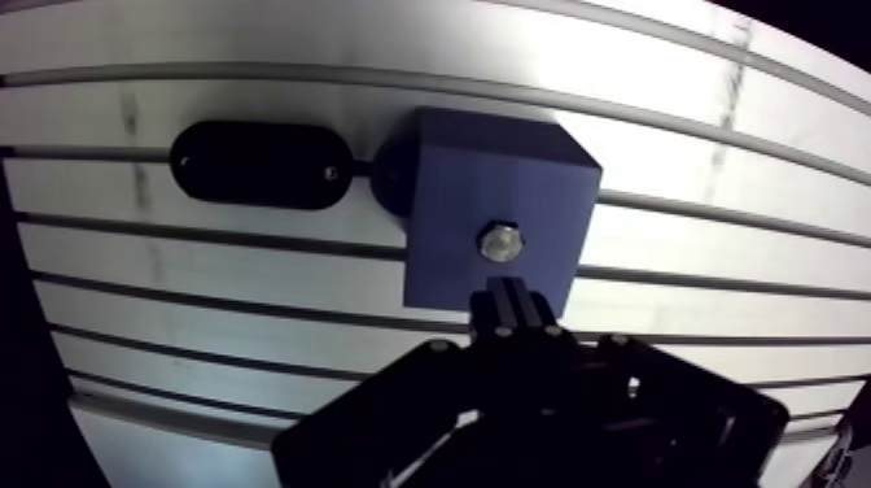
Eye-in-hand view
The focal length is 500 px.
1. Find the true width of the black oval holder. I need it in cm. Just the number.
4.4
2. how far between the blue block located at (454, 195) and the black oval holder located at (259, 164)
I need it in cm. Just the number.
11.1
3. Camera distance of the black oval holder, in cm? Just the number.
24.7
